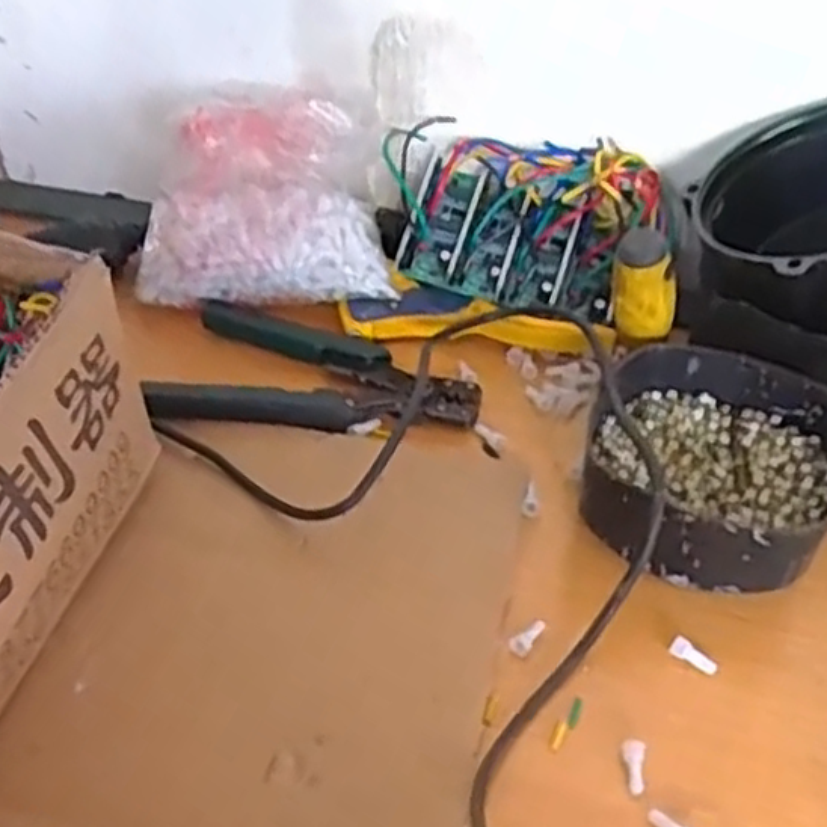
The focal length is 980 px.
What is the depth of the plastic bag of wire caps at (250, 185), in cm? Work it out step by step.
Edges: (135, 290), (396, 292)
Actual size ≈ 16.4 cm
Size in the image = √((396 − 135)² + (292 − 290)²) = 261 px
Distance = focal length × actual size / size in the image = 980 × 16.4 / 261 = 61.6 cm
